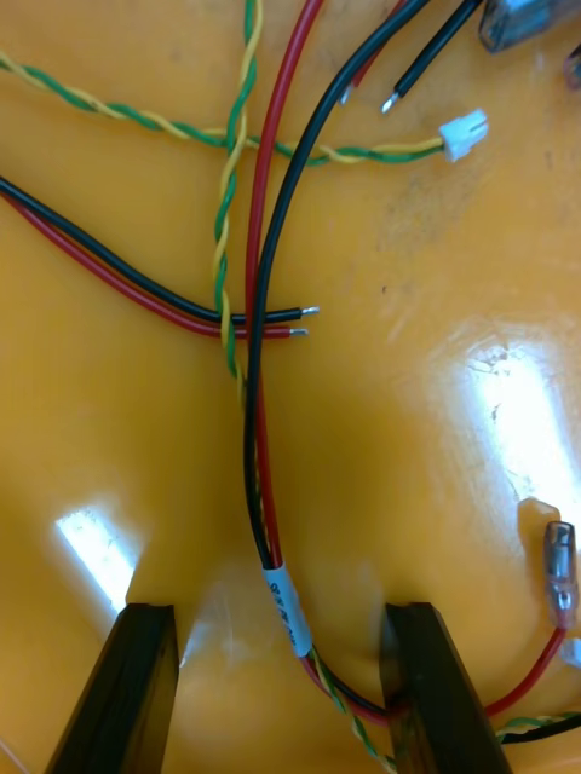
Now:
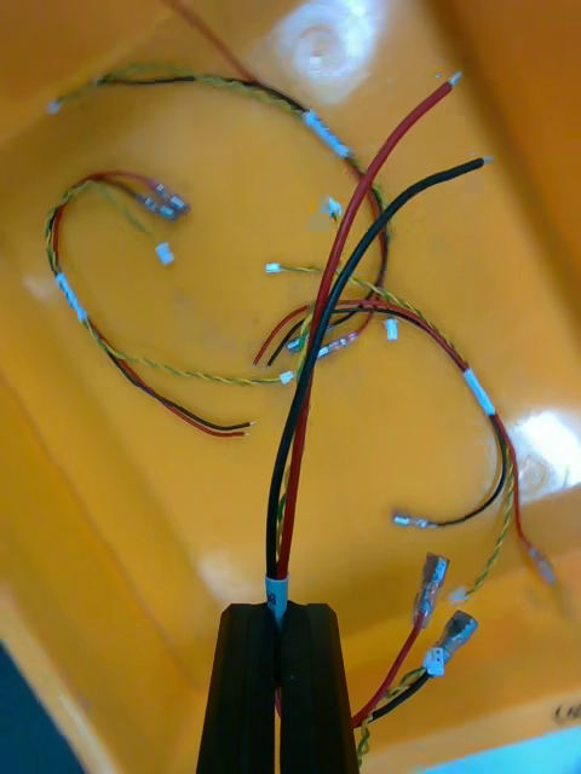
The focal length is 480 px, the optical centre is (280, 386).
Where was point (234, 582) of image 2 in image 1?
[205, 687]
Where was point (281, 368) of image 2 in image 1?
[441, 109]
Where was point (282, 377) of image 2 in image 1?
[448, 140]
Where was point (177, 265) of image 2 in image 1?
out of view
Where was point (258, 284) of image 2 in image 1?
out of view
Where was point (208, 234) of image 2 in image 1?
out of view
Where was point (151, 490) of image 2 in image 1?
out of view
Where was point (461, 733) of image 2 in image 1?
out of view
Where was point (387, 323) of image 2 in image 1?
out of view
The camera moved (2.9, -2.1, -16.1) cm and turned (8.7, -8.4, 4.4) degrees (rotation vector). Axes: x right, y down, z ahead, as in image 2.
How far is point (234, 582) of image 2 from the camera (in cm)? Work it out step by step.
In image 1: (205, 687)
Lens distortion: small
With the camera's turn undone = (205, 687) rotated by (-8.7, 8.4, -4.4) degrees = (300, 799)
Parallax in y = 799 - 582 = 217 px
Pixels from centre = 799 - 386 = 413 px
Depth = (focal length * move down - pixels from centre * move ahead) / parallax = (480 * (-2.1) - 413 * (-16.1)) / 217 = (-1008 - (-6649.3)) / 217 = 5641.3 / 217 = 26.0 cm
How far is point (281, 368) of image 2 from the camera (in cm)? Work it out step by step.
In image 1: (441, 109)
Lens distortion: small
With the camera's turn undone = (441, 109) rotated by (-8.7, 8.4, -4.4) degrees = (489, 173)
Parallax in x = 489 - 281 = 208 px
Pixels from centre = 489 - 280 = 209 px
Depth = (focal length * move right - pixels from centre * move ahead) / parallax = (480 * 2.9 - 209 * (-16.1)) / 208 = (1392 - (-3364.9)) / 208 = 4756.9 / 208 = 22.9 cm
